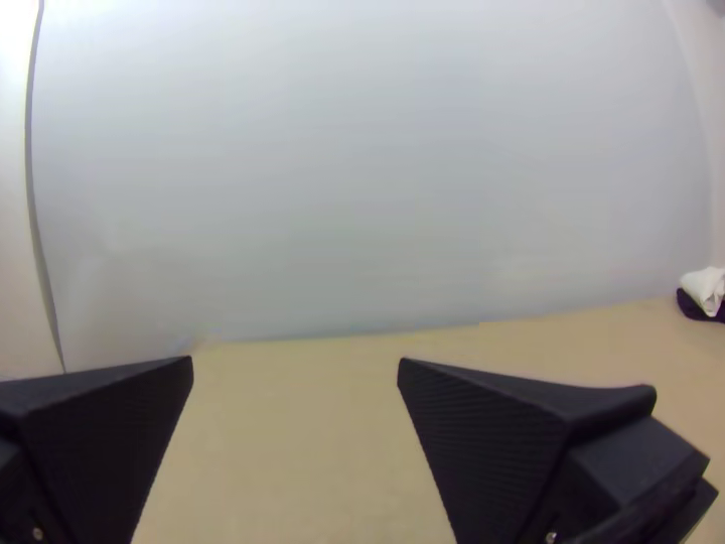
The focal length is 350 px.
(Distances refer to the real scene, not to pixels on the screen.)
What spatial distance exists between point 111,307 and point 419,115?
66.5 centimetres

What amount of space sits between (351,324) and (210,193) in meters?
0.326

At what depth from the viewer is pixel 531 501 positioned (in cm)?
5.0

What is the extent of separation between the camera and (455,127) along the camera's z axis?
0.553 meters

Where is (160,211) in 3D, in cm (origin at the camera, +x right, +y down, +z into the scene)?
(-33.9, -10.8, 51.4)

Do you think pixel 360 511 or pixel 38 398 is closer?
pixel 38 398

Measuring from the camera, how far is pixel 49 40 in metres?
0.375

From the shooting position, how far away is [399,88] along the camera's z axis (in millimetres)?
527

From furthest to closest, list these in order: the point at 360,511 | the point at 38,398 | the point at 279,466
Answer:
the point at 279,466, the point at 360,511, the point at 38,398

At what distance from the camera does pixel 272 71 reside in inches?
19.34

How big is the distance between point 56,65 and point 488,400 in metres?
0.831

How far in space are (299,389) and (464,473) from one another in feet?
1.162

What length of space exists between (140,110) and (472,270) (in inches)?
25.79

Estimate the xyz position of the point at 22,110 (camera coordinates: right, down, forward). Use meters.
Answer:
(-0.686, -0.361, 0.400)

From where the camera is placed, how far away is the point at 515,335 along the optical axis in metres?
0.519

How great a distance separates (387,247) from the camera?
0.581m

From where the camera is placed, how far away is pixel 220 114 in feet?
1.621

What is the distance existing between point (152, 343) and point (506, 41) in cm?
90.0

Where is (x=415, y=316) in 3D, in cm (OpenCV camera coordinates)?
(9.4, 7.7, 60.4)

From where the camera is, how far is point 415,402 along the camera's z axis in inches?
3.91

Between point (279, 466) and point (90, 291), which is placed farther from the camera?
point (90, 291)

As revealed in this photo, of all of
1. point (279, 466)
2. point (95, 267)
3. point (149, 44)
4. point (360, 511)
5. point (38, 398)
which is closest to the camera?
point (38, 398)

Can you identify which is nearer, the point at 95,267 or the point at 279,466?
the point at 279,466
